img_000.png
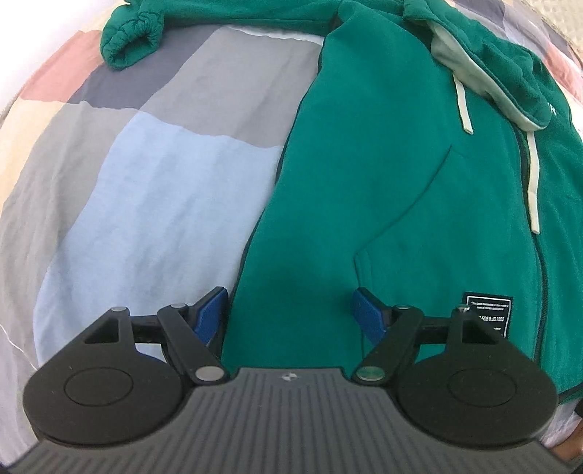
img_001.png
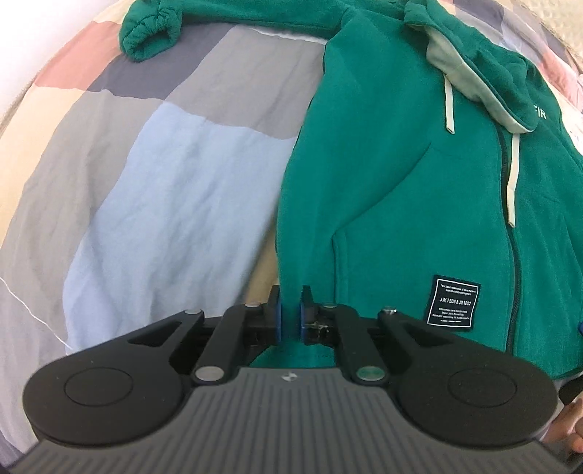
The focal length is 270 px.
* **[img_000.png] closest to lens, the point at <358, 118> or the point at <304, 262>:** the point at <304, 262>
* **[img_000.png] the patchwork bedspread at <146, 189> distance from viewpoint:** 19.7 centimetres
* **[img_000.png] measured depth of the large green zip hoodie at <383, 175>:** 20.2 centimetres
